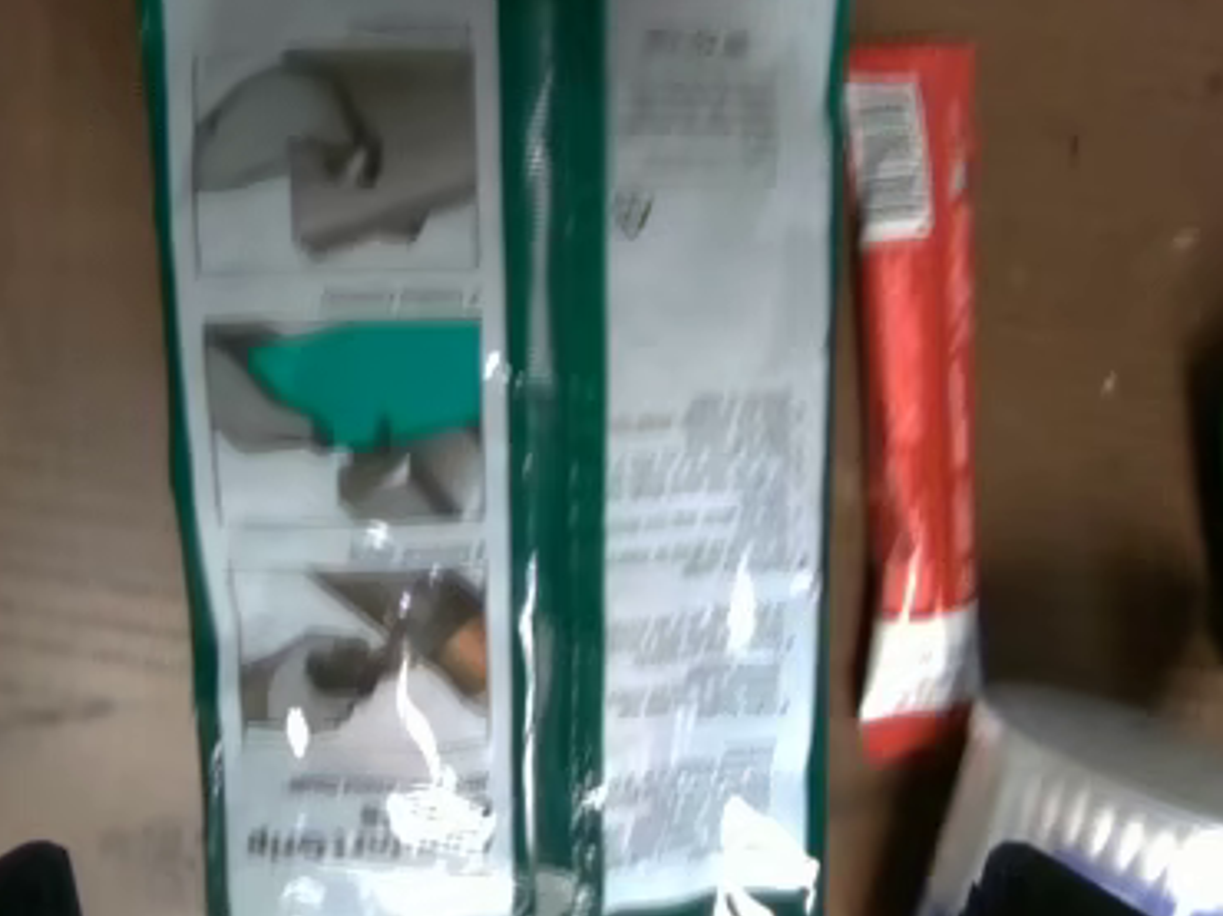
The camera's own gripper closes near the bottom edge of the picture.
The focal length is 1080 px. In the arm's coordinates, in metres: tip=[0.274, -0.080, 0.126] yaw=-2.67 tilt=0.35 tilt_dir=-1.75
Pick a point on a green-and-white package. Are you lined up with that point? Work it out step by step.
Green-and-white package: pixel (494, 120)
Going straight down, the gripper lands at: (382, 588)
Offset right in the image: about 0.020 m
Offset up in the image: about 0.087 m
Image right, in the arm's axes = (cos(yaw), sin(yaw)) = (cos(-2.67), sin(-2.67)) = (-0.891, -0.454)
Image up, in the arm's axes = (-sin(yaw), cos(yaw)) = (0.454, -0.891)
Move = offset right * image right + offset up * image up = 0.020 * (-0.891, -0.454) + 0.087 * (0.454, -0.891) = (0.022, -0.087) m
Goal = tip + move = (0.274, -0.080) + (0.022, -0.087) = (0.296, -0.167) m
Length of the move = sqrt(0.022^2 + (-0.087)^2) = 0.090 m
Lined up (within 0.02 m)? 0.090 >= 0.02, so no
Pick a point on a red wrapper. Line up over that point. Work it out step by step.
Red wrapper: pixel (913, 77)
Going straight down, the gripper lands at: (382, 588)
Offset right in the image: about 0.112 m
Offset up in the image: about 0.103 m
Image right, in the arm's axes = (cos(yaw), sin(yaw)) = (cos(-2.67), sin(-2.67)) = (-0.891, -0.454)
Image up, in the arm's axes = (-sin(yaw), cos(yaw)) = (0.454, -0.891)
Move = offset right * image right + offset up * image up = 0.112 * (-0.891, -0.454) + 0.103 * (0.454, -0.891) = (-0.053, -0.143) m
Goal = tip + move = (0.274, -0.080) + (-0.053, -0.143) = (0.221, -0.223) m
Length of the move = sqrt((-0.053)^2 + (-0.143)^2) = 0.153 m
Lined up before moving (within 0.02 m)? 0.153 >= 0.02, so no
